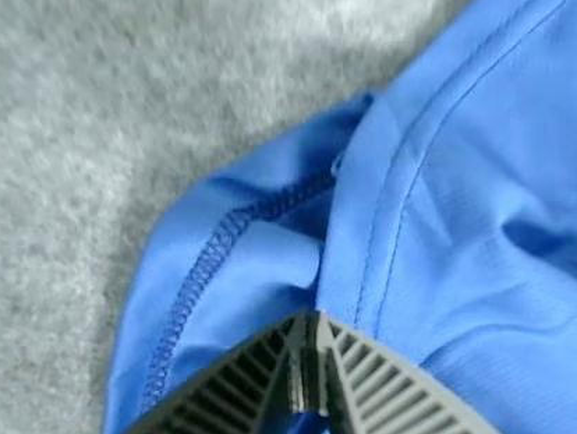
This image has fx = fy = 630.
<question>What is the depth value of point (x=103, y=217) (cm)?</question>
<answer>17</answer>
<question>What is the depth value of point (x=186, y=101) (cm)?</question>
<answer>17</answer>
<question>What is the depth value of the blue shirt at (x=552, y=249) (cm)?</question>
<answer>16</answer>
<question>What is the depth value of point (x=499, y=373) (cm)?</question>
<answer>15</answer>
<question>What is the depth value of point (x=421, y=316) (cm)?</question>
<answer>15</answer>
